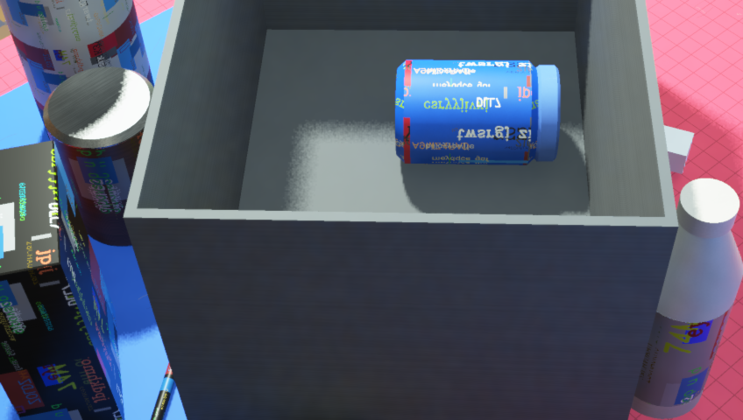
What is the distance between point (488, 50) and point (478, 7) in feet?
0.114

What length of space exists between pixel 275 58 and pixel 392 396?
36.2cm

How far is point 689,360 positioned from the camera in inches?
26.71

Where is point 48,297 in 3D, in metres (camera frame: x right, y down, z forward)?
(-0.171, 0.047, 0.627)

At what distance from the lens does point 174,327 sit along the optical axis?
24.91 inches

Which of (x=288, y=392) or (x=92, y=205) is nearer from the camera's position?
(x=288, y=392)

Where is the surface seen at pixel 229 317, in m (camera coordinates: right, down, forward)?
(-0.075, 0.056, 0.622)

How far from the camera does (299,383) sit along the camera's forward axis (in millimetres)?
671

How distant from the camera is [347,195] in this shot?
0.849m

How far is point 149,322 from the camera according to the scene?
2.588 ft

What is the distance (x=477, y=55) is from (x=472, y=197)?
0.483ft

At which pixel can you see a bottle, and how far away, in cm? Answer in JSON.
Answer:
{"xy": [691, 302], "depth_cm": 63.5}

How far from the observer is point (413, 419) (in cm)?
69.6

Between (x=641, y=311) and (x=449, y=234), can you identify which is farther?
(x=641, y=311)

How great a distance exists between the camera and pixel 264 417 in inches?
27.69

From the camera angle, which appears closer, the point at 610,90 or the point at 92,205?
the point at 610,90

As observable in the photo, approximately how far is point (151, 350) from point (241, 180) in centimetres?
14.8

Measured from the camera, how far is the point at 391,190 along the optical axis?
33.49 inches
